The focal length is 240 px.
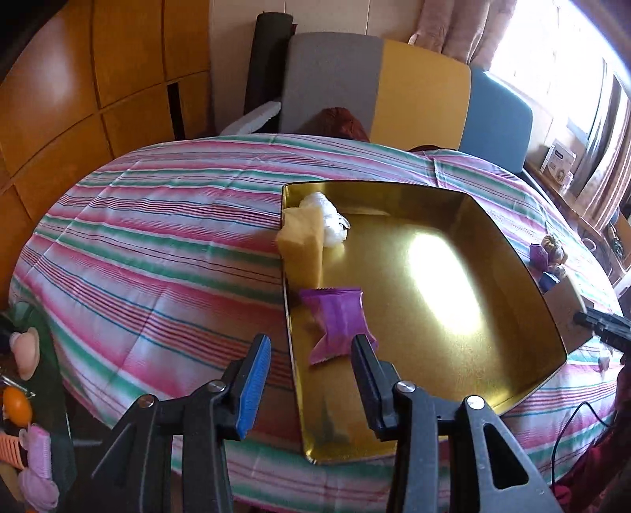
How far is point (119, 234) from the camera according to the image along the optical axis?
277 mm

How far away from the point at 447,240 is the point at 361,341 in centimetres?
25.9

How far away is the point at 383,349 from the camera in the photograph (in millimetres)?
199

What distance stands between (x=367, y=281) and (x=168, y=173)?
0.418 m

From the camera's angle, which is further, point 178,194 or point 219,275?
point 178,194

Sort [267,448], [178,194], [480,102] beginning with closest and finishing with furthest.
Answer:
[267,448] < [178,194] < [480,102]

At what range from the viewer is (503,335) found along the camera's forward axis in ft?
0.673

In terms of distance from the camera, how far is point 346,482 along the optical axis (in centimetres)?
12.8

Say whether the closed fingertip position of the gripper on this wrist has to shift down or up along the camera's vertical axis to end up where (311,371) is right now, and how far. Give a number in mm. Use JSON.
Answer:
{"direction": "down", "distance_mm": 42}

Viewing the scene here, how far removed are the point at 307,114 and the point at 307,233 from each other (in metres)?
0.886

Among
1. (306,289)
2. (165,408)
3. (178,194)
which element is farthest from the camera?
(178,194)

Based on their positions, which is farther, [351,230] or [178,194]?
[178,194]

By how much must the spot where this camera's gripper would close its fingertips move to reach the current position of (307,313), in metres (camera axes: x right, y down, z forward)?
(-0.002, -0.001, 0.085)

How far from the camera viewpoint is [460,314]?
0.729 ft

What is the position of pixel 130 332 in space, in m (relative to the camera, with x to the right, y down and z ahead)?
(-0.179, 0.057, 0.189)

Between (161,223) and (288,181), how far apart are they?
202 mm

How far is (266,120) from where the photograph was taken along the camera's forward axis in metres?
0.718

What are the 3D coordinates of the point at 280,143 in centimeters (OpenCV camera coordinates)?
(-6.2, -27.1, 44.3)

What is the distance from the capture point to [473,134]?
698 millimetres

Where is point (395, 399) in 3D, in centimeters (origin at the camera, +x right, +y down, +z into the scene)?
(3.0, 4.4, 7.4)

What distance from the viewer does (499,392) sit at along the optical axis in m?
0.166

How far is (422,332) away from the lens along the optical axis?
21.0 centimetres

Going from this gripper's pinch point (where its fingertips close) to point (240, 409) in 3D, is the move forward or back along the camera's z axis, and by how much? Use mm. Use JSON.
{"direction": "back", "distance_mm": 64}

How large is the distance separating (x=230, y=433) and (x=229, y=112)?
1.445 m

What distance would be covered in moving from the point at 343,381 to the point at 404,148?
946mm

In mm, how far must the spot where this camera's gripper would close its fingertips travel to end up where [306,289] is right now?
73
